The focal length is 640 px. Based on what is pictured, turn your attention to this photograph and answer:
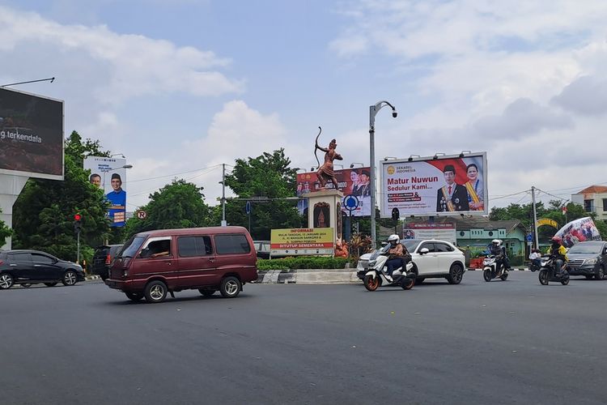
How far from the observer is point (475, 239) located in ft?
255

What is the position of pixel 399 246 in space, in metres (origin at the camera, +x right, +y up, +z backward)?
(2.98, -1.37, -20.00)

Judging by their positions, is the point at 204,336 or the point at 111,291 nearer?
the point at 204,336

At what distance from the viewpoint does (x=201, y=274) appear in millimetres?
17234

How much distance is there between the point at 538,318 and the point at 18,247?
38.7m

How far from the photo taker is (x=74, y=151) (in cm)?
5750

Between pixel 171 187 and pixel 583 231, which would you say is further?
pixel 171 187

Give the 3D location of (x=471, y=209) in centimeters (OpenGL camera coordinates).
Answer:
(1450, -59, -5553)

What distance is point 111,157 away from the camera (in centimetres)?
6444

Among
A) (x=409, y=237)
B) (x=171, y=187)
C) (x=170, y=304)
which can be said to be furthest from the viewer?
(x=171, y=187)

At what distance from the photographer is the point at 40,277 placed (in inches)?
1035

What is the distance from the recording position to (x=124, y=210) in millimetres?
62062

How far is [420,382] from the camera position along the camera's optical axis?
6586 mm

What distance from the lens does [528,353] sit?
26.7 feet

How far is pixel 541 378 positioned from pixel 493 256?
19.6 meters

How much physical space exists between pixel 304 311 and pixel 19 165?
30.8 meters

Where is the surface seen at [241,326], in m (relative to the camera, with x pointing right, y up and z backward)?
(-1.08, -2.17, -11.24)

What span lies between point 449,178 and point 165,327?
4792 cm

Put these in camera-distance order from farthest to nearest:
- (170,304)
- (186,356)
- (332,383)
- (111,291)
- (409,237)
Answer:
(409,237)
(111,291)
(170,304)
(186,356)
(332,383)

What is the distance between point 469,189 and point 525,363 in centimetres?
4982

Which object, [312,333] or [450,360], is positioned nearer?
[450,360]

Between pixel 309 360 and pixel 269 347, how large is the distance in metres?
1.12

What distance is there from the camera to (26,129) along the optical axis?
39469 mm
